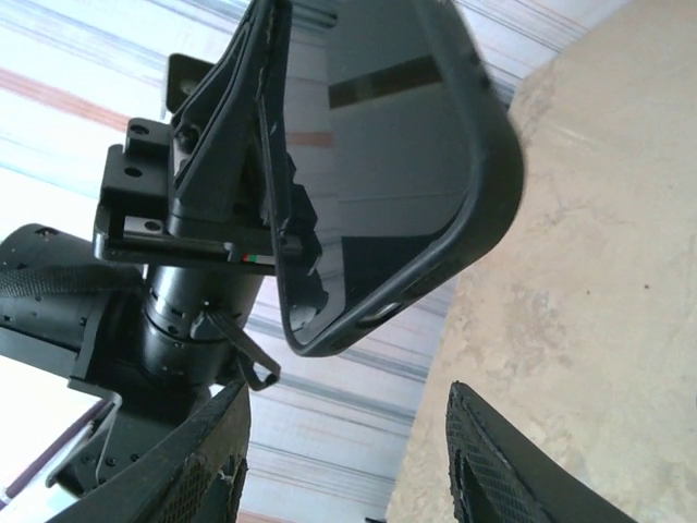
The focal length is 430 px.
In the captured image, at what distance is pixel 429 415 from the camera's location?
23.73 inches

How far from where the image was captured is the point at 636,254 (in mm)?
350

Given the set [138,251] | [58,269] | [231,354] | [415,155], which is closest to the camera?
[415,155]

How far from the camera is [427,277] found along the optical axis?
72 millimetres

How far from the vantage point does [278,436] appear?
677 millimetres

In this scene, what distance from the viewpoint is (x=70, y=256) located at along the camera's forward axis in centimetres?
22.4

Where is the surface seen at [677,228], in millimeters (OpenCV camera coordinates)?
(251, -23, 322)

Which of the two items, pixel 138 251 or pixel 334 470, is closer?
pixel 138 251

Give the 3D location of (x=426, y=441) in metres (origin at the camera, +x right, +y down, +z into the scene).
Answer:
(0.111, 0.252, 0.588)

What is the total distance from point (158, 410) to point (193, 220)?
0.440 ft

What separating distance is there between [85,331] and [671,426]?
36.1cm

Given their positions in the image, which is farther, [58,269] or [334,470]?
[334,470]

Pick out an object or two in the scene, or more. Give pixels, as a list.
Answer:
- black phone (375, 131)

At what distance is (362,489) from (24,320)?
24.44 inches

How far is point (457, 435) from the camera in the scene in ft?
0.283

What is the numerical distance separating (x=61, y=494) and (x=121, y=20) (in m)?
0.659

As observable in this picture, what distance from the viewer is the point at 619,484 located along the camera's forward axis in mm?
300

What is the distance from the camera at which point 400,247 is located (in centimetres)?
7.6
